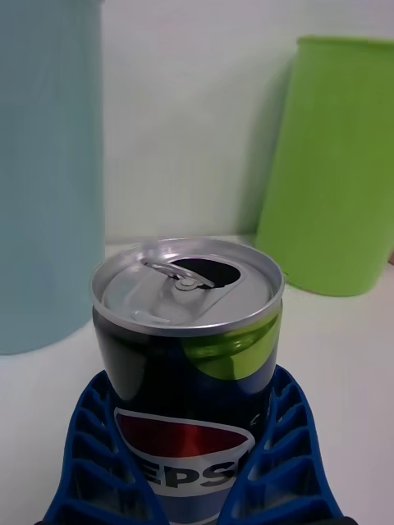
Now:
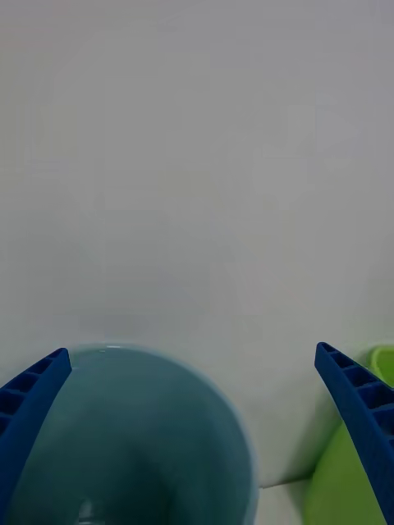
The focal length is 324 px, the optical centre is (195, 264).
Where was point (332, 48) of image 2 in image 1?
out of view
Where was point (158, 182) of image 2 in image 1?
out of view
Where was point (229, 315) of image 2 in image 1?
out of view
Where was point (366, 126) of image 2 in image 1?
out of view
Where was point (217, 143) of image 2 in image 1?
out of view
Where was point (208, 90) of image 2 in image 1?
out of view
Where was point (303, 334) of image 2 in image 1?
[216, 5]
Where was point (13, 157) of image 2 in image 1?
out of view
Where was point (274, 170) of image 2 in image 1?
out of view
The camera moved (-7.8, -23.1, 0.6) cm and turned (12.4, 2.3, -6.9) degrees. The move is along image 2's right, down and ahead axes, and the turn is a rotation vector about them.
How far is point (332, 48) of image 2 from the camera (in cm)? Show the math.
Match in image 1: out of view, so can't triangulate
Estimated depth ≈ 22.6 cm
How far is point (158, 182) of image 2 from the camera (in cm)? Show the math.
Match in image 1: out of view, so can't triangulate
Estimated depth ≈ 22.7 cm
